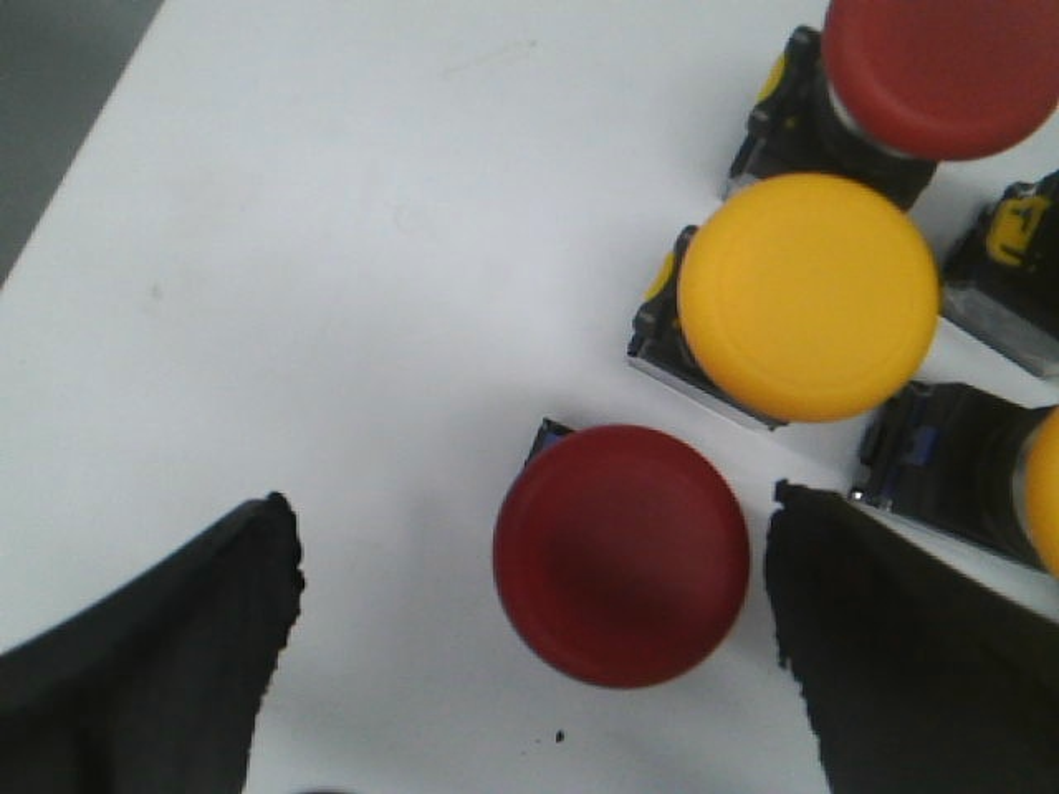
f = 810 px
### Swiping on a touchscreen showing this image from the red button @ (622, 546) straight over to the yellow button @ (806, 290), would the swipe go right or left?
Right

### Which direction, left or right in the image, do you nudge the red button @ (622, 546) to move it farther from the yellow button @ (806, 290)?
Left

